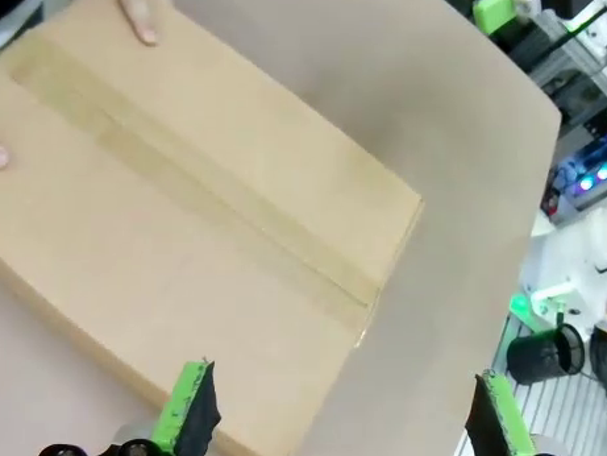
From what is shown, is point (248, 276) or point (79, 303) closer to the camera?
point (79, 303)

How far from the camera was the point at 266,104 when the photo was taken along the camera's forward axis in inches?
14.82

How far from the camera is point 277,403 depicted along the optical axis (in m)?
0.285

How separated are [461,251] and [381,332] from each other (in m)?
0.156

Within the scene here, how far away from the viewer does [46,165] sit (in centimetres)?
28.8

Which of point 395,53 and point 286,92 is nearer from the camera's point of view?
point 286,92

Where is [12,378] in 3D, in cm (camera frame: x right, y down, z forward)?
(-23.1, 11.4, 31.5)

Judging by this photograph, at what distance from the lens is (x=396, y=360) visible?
17.69 inches

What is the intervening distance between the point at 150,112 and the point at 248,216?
0.352ft

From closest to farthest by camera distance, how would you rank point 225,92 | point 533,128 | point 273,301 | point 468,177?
point 273,301, point 225,92, point 468,177, point 533,128

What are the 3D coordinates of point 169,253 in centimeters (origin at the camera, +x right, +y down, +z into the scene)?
(-8.6, 1.6, 29.8)

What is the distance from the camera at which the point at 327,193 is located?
36.3cm

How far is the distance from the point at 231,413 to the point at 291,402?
40 mm

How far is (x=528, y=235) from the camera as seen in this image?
60.0 centimetres

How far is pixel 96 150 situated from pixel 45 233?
0.226ft

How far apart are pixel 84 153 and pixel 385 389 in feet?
1.089

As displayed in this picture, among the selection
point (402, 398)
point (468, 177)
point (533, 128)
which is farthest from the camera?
point (533, 128)

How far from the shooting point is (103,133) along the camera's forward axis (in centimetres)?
31.3

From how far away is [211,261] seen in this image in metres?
0.307

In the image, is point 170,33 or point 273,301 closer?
point 273,301

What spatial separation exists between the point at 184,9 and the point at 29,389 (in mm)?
448

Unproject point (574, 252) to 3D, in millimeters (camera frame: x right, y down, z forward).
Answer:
(421, 32, 661)

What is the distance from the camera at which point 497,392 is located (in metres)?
0.116
